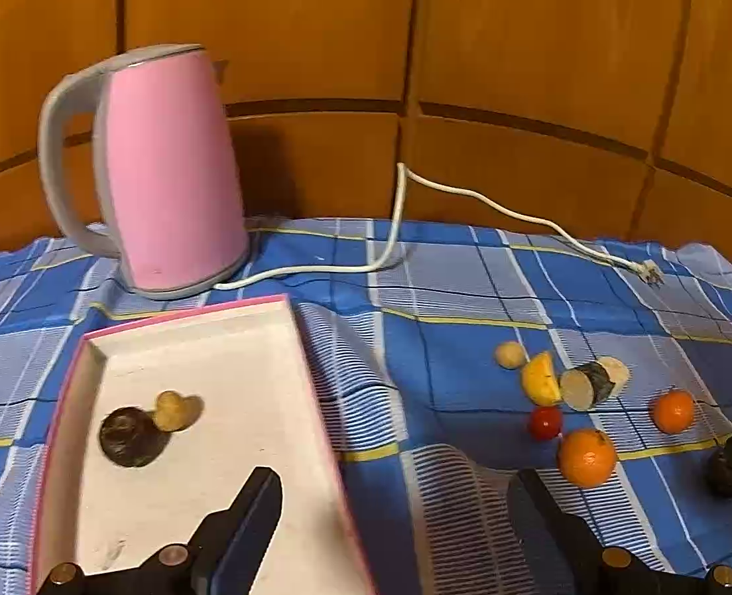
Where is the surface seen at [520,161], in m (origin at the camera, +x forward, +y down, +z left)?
(0.509, -0.192, -0.204)

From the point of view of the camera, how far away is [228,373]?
29.2 centimetres

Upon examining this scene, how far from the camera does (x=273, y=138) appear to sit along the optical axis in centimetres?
48.9

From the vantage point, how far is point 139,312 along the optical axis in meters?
0.36

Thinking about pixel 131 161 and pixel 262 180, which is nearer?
pixel 131 161

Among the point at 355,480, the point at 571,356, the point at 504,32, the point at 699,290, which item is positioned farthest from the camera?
the point at 699,290

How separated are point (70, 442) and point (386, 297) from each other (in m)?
0.30

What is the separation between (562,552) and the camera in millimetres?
65

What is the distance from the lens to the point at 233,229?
390 millimetres

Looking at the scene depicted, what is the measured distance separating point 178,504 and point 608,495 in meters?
0.28

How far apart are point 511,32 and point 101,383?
0.57 meters

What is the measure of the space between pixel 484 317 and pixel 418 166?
246 mm

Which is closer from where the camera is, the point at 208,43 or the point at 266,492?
the point at 266,492

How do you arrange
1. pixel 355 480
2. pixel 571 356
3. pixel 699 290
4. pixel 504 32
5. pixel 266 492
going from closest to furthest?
pixel 266 492 → pixel 355 480 → pixel 571 356 → pixel 504 32 → pixel 699 290

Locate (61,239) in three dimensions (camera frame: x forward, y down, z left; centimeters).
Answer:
(51.8, -11.6, 48.7)

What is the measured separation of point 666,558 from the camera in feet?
0.54

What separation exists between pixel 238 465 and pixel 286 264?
0.24 metres

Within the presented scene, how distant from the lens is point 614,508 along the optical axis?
204 mm

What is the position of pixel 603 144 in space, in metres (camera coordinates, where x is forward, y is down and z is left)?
(0.489, -0.235, -0.332)

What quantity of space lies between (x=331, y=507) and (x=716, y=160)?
2.478 feet

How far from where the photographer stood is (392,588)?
0.547ft

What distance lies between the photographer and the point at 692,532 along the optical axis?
0.18 meters

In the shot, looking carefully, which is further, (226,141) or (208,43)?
(208,43)
